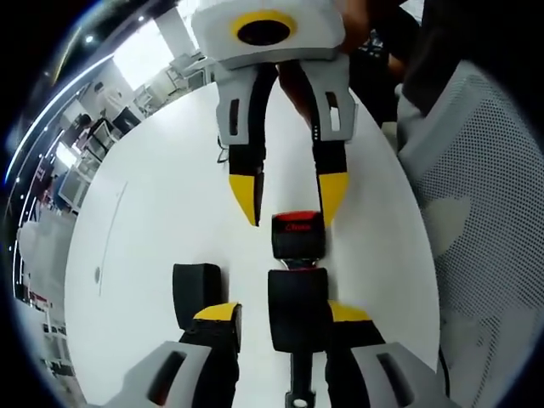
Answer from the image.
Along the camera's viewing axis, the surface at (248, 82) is 3.9 inches out.
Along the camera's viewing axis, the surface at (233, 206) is 8.5 inches out.
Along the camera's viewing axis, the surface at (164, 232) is 8.8 inches out.
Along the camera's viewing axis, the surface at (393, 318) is 5.0 inches out.
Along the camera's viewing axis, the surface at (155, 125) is 17.2 inches out.
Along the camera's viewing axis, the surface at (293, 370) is 4.6 inches out.
